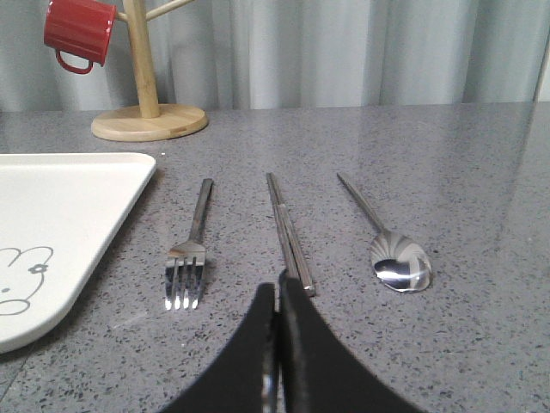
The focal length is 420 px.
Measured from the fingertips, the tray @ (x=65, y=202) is 12.1 in away.
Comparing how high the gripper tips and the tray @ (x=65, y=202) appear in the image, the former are lower.
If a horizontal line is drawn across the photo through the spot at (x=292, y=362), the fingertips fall above it.
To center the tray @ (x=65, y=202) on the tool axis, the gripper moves 7.1 in to the left and 2.4 in down.
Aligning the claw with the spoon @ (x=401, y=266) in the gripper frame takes 3.0 in to the right and 2.5 in down.
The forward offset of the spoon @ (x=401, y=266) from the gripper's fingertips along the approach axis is 5.3 in.
